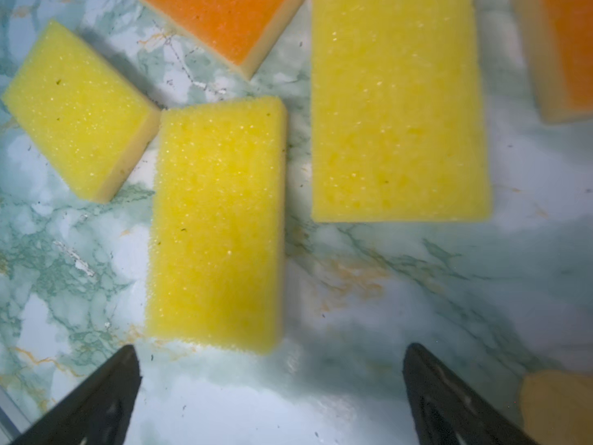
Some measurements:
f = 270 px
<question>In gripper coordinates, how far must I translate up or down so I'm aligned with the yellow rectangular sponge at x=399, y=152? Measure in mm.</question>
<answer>Shift 53 millimeters up.</answer>
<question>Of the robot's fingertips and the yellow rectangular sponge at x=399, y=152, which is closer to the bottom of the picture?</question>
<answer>The robot's fingertips are closer to the bottom edge than the yellow rectangular sponge at x=399, y=152.</answer>
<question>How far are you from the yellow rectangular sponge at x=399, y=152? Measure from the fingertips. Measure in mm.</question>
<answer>I'd put it at 98 millimeters.</answer>
